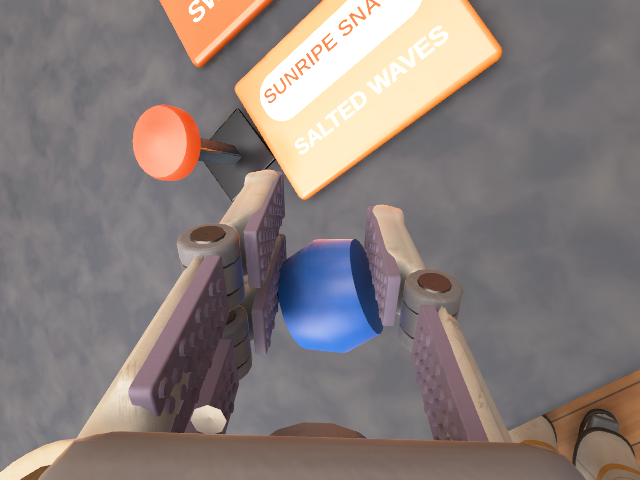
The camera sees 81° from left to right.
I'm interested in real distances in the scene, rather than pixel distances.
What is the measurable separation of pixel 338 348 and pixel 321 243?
0.123ft

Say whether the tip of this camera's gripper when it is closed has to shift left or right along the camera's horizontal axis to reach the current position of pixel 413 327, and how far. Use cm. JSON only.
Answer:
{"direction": "right", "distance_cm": 2.3}

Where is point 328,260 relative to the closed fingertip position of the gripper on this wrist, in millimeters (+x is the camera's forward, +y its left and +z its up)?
(-5, -1, -4)

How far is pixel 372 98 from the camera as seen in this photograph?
32.9 centimetres

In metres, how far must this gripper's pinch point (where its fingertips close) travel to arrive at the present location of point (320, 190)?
0.243

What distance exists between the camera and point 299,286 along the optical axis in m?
0.127

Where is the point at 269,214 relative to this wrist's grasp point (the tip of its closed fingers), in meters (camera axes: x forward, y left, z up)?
(-0.018, 0.017, 0.011)

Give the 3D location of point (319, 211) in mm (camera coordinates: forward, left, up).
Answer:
(373, 1, 28)

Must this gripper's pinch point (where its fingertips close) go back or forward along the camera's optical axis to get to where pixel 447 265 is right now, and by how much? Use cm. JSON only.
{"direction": "forward", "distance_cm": 20.1}

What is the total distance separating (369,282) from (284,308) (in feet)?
0.102

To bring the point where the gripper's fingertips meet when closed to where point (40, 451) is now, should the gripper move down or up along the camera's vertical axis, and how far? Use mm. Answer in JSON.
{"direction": "down", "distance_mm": 22}

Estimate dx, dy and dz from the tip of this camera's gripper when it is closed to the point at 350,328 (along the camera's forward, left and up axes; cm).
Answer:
(-0.7, -0.8, -2.6)

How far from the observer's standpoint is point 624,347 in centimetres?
29.1

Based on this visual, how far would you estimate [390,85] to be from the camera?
322 millimetres

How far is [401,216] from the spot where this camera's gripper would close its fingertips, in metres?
0.030

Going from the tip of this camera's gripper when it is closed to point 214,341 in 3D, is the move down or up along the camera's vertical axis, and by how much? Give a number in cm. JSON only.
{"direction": "down", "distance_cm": 1.9}

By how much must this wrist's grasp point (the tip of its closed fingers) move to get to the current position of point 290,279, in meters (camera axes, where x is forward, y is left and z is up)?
(-0.001, 0.012, -0.011)

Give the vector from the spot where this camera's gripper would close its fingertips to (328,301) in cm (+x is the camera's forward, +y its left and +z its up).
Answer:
(-1.0, -0.1, -1.7)

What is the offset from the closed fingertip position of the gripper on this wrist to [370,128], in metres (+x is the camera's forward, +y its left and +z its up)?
(0.199, -0.043, 0.102)

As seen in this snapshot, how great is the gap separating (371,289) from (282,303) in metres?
0.032
